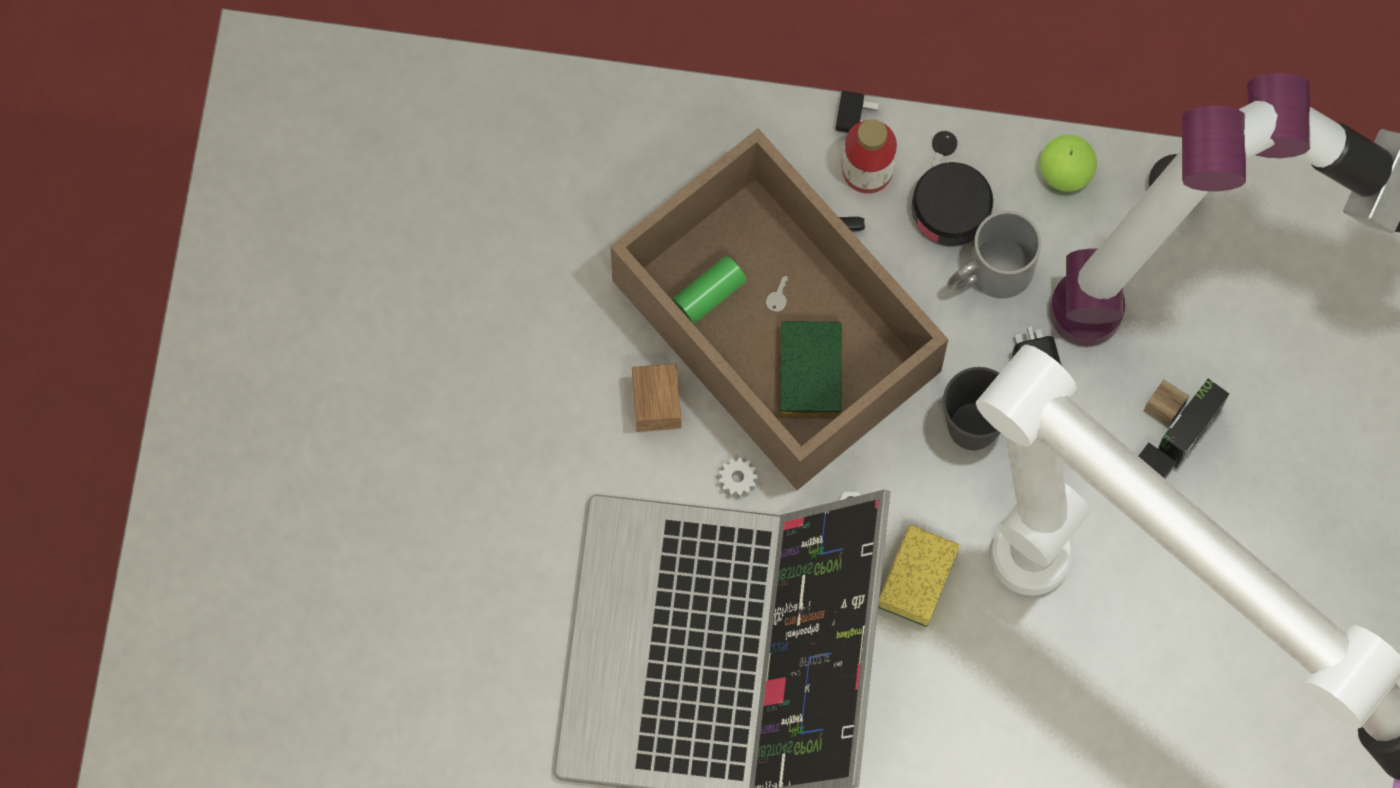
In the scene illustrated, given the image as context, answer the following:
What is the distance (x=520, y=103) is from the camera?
418.2cm

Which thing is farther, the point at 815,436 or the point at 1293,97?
the point at 815,436

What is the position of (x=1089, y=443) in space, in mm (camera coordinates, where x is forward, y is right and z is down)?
(3556, 355, 45)

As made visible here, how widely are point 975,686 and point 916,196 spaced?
0.52 m

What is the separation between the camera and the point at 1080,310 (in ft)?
13.14

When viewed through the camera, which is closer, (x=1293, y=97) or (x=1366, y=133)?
(x=1293, y=97)

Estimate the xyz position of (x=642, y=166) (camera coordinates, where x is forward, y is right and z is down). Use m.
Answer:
(4.163, -0.061, -0.243)

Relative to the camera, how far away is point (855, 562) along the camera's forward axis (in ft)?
12.82

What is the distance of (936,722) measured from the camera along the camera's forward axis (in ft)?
13.13

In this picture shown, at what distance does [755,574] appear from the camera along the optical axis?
4.03 meters

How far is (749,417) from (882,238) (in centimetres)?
26.9

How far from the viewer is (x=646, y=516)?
13.276 feet

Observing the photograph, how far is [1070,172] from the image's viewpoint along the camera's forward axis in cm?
410.9

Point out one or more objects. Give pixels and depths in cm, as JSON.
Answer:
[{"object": "sponge", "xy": [810, 369], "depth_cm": 407.3}, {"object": "can", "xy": [951, 203], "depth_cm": 411.6}]

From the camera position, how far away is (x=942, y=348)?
400.3 cm

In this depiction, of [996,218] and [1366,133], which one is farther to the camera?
[1366,133]

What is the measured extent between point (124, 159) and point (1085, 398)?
1.50 meters

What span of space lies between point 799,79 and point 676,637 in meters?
1.23
